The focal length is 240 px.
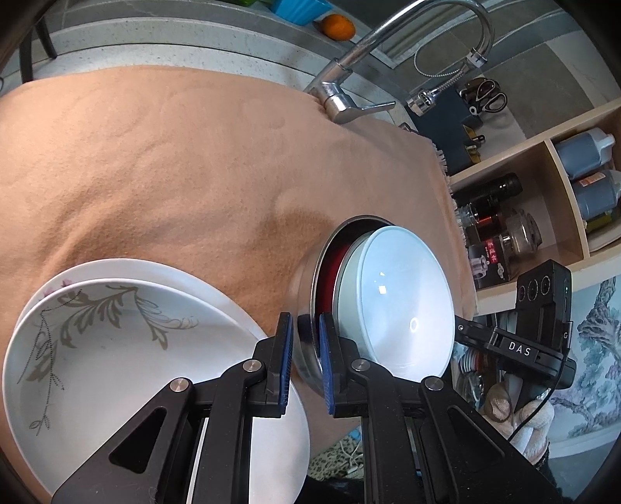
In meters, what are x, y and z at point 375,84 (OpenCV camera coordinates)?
(0.160, -0.404, 0.434)

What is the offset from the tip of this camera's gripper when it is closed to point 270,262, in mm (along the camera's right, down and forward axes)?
(-27, -30, 49)

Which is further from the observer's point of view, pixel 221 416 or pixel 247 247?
pixel 247 247

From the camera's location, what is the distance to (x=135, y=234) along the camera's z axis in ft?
0.407

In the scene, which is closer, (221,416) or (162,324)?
(221,416)

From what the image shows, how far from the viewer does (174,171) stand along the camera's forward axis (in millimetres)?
150

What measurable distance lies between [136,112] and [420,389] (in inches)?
10.25

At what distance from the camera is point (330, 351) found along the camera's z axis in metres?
0.084

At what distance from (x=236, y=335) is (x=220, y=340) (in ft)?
0.035

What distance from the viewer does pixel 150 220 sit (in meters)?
0.132

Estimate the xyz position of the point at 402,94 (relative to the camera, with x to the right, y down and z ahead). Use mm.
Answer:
(253, -427, 482)

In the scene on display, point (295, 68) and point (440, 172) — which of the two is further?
point (440, 172)

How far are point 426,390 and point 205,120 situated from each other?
0.241 metres

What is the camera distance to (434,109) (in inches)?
18.08

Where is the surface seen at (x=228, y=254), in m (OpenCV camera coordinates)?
(-0.055, -0.001, 0.161)

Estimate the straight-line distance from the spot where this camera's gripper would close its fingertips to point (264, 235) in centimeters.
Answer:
7.9

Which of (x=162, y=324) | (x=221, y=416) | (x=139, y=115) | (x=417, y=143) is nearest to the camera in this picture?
(x=221, y=416)

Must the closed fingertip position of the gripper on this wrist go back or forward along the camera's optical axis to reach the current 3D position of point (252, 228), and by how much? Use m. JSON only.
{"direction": "forward", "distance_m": 0.047}

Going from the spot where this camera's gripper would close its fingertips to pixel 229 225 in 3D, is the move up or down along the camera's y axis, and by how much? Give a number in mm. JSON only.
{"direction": "up", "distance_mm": 57}

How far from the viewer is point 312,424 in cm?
16.0

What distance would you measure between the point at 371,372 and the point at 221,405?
50mm

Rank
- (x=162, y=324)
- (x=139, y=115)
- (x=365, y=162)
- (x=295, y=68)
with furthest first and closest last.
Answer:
(x=295, y=68) > (x=365, y=162) > (x=139, y=115) > (x=162, y=324)

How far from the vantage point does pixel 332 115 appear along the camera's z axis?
0.276 m

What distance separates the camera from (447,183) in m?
0.440

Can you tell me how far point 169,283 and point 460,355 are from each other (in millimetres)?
1151

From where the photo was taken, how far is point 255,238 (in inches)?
6.96

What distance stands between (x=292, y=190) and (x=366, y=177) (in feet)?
0.436
